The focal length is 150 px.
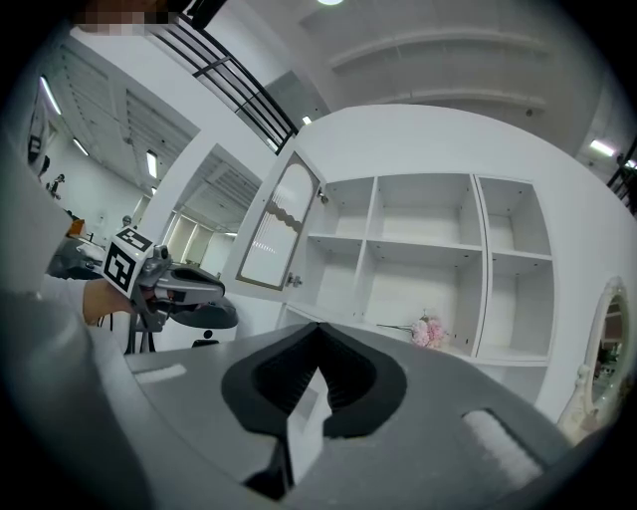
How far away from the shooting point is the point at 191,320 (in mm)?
602

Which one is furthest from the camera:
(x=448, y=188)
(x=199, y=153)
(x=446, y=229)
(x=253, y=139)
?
(x=253, y=139)

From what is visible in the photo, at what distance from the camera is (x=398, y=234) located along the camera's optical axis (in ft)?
2.28

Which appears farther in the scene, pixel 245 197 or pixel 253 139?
pixel 245 197

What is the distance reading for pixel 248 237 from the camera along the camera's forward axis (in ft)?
1.50

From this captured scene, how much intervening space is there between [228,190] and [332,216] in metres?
2.25

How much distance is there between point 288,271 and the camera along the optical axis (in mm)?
610

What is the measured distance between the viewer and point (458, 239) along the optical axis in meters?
0.53

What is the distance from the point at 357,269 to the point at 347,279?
26.2 cm

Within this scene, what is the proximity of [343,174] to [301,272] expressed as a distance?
80.4 cm

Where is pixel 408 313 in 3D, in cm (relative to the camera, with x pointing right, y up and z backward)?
(37.4, -25.7, -55.0)

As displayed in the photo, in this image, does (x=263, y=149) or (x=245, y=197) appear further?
(x=245, y=197)

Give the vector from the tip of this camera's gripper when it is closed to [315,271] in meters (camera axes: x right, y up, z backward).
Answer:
(-0.015, -0.047, -0.656)

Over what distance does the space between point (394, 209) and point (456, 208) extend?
0.32 meters

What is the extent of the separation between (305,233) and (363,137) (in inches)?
43.28

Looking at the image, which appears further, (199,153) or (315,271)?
(199,153)

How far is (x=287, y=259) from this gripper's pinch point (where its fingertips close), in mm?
510

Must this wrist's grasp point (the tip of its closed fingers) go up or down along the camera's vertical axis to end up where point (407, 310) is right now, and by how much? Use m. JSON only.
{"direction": "down", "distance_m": 0.193}

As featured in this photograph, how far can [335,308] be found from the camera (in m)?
0.73

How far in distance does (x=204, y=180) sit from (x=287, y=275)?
2666 millimetres

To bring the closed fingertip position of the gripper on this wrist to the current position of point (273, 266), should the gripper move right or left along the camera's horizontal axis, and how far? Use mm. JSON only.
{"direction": "left", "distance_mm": 166}

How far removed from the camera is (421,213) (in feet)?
2.17

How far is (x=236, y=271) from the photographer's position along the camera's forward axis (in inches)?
17.09

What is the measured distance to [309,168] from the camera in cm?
64.5

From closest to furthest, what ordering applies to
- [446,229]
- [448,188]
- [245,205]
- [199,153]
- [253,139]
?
[448,188]
[446,229]
[199,153]
[253,139]
[245,205]

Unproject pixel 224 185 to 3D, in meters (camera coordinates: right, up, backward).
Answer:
(-1.528, 1.068, -2.073)

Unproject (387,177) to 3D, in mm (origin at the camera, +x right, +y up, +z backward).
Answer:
(299, 325, -586)
